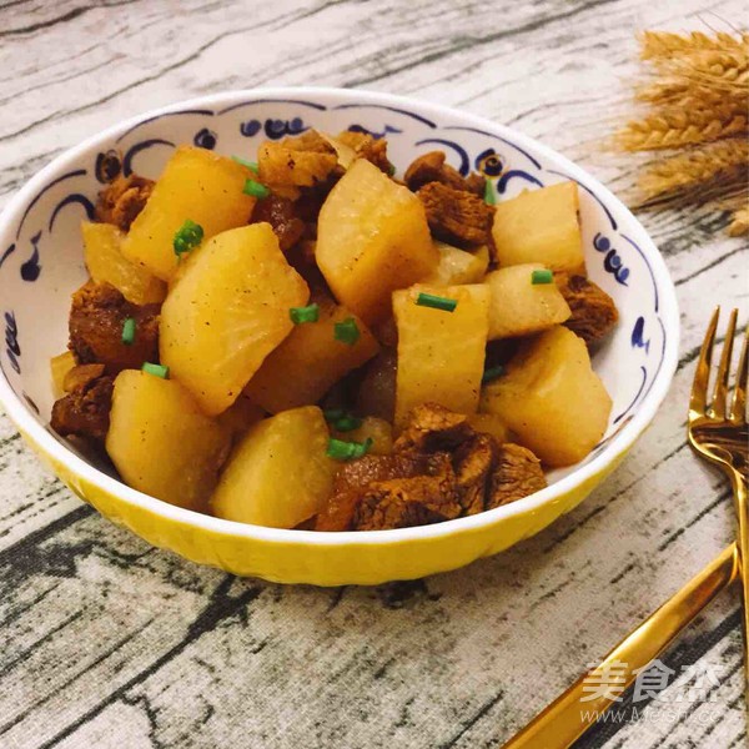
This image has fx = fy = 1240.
Operator: What's the camera depth reading for the green onion garnish at column 436, row 302, in inches?
Robot: 14 inches
Operator: What's the camera depth reading for the yellow bowl exterior, in inches?
Robot: 13 inches
Operator: What's the camera depth reading for the fork handle at column 742, row 558, in inches?
Robot: 15 inches
Operator: What's the camera depth reading for the chopped green onion at column 347, row 448, in inches?
Robot: 14 inches
Operator: What's the camera depth reading for the surface at column 588, row 583, in inches?
Robot: 15 inches
Operator: What's the camera depth reading for the surface at column 546, row 418, in inches?
Robot: 14 inches
